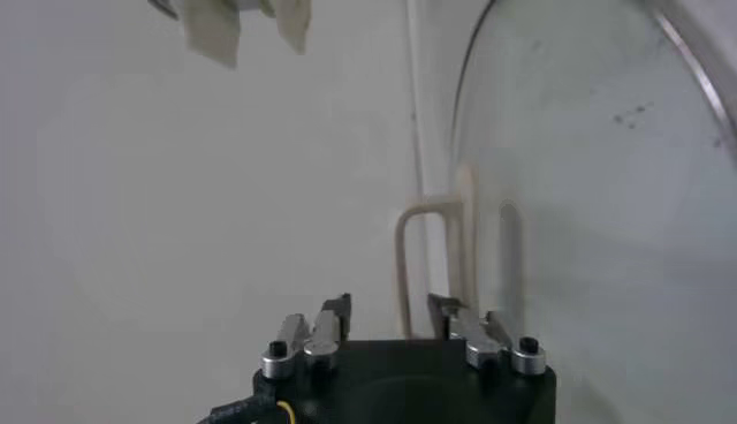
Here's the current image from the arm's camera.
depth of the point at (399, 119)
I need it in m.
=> 0.58
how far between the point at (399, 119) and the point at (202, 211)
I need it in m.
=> 0.34
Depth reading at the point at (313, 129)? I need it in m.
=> 0.58
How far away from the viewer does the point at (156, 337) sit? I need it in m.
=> 0.61
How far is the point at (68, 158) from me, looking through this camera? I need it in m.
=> 0.57
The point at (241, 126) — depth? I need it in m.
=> 0.57
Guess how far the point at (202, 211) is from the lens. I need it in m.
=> 0.59
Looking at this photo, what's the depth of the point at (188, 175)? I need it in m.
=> 0.58
